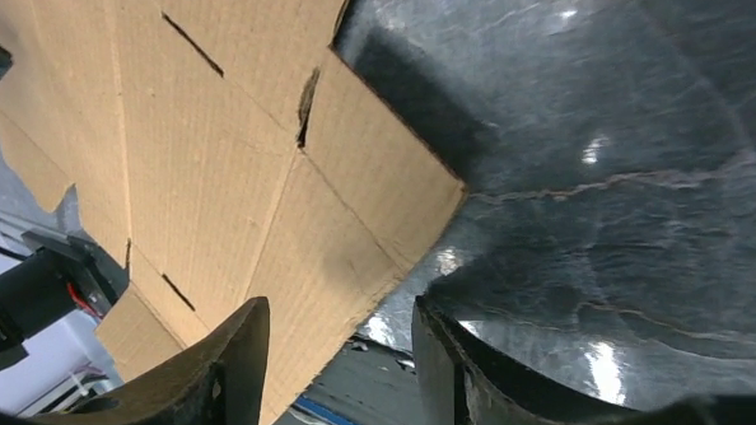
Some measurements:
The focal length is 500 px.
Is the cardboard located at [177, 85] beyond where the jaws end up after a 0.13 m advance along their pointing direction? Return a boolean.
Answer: false
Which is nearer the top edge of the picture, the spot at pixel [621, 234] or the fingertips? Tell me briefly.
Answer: The spot at pixel [621, 234] is nearer the top of the picture than the fingertips.
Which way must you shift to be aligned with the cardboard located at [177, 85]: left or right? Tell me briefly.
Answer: Left, that's it.
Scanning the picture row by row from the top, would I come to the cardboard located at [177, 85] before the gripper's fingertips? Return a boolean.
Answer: True.
